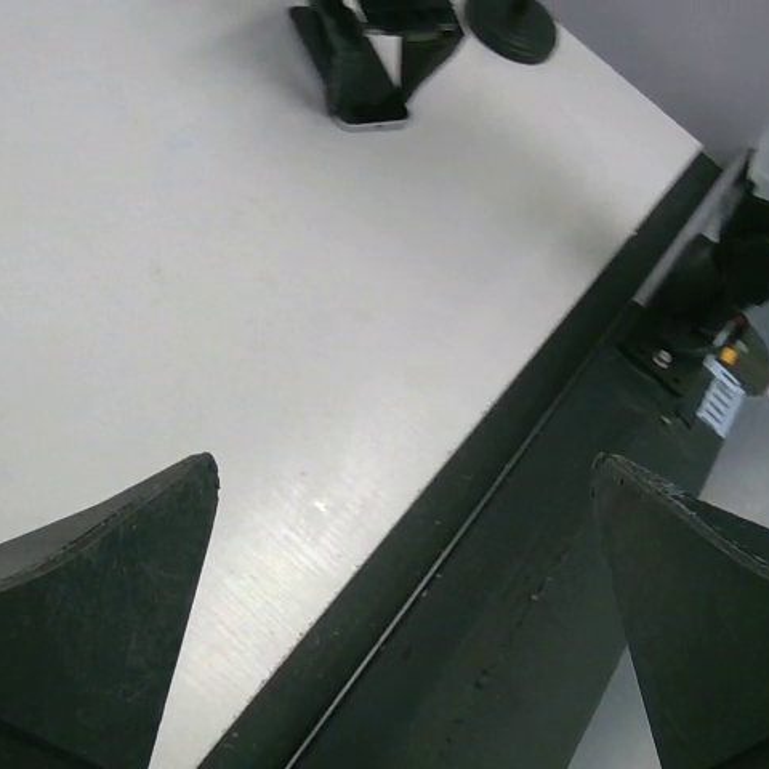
**The black strip at <276, 721> sits on which side of the fingers, left or right?**
Hmm, left.

